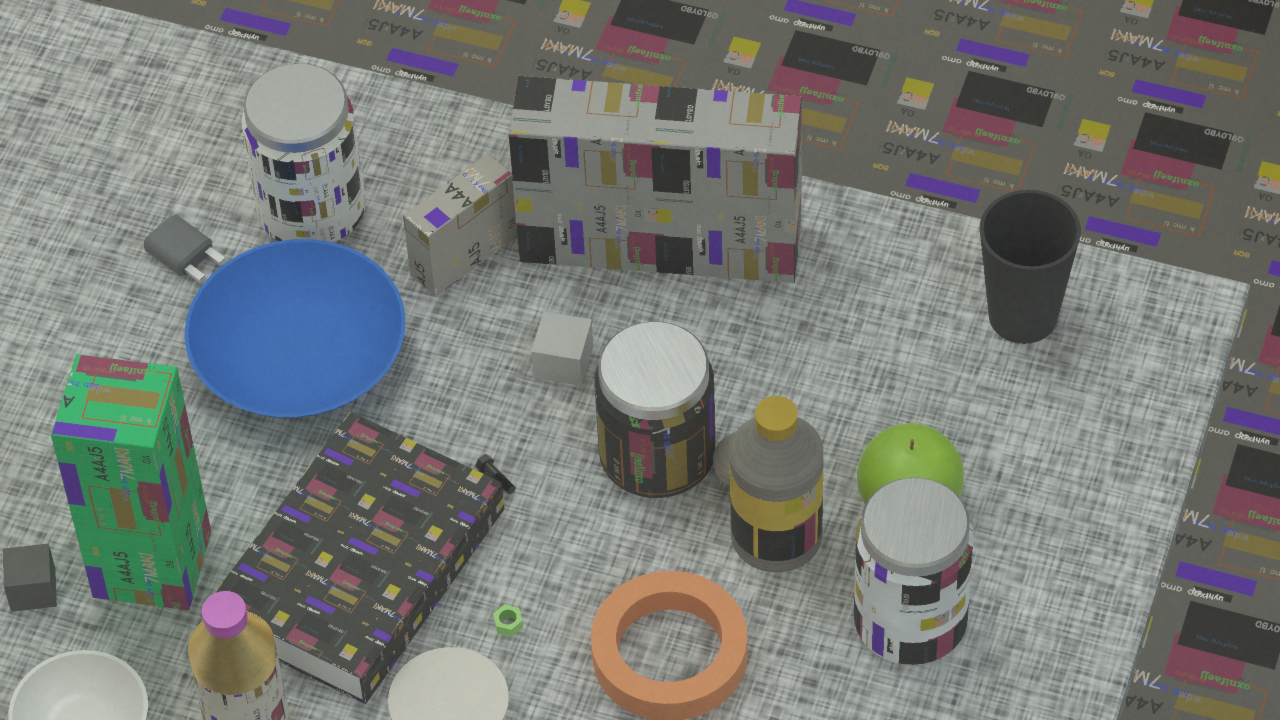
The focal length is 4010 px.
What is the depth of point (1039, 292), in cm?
297.4
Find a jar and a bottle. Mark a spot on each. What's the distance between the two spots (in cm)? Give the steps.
Jar: pixel (303, 154), depth ≈ 301.8 cm
Bottle: pixel (776, 488), depth ≈ 283.7 cm
Offset across the image ≈ 42.7 cm
Depth offset = 301.8 - 283.7 = 18.1 cm
Straight-line distance = √(offset across the image² + depth offset²) = √(42.7² + 18.1²) = 46.4 cm
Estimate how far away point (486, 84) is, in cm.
403.4
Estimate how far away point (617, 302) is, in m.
3.072
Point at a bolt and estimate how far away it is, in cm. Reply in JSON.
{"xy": [494, 472], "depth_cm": 297.0}
